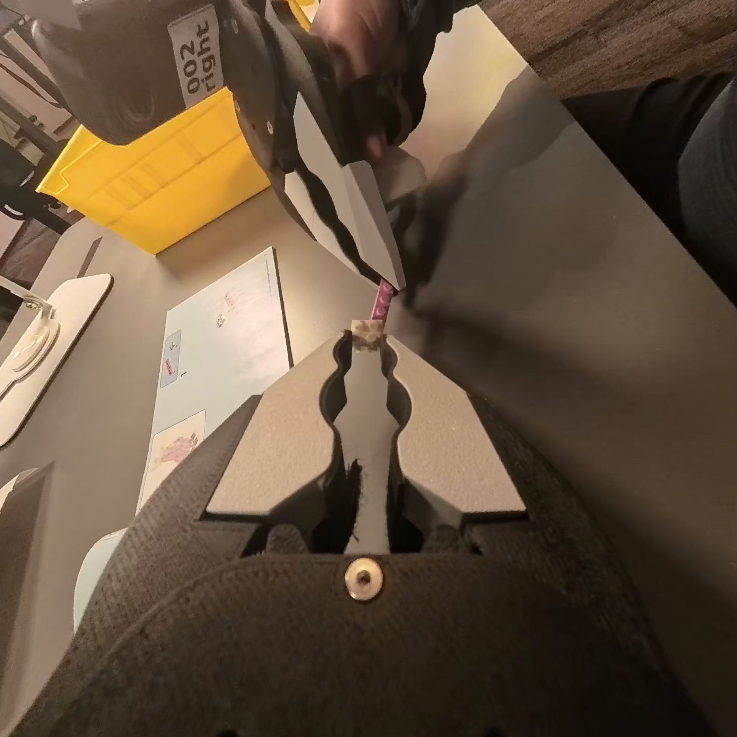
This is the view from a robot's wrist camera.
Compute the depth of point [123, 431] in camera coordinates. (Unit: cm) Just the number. 25.0
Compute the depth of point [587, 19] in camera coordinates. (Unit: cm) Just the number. 123.0
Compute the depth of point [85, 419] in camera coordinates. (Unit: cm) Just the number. 28.1
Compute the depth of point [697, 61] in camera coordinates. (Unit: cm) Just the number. 94.7
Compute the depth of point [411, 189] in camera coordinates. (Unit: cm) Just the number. 17.0
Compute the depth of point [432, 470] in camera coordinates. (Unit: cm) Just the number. 7.3
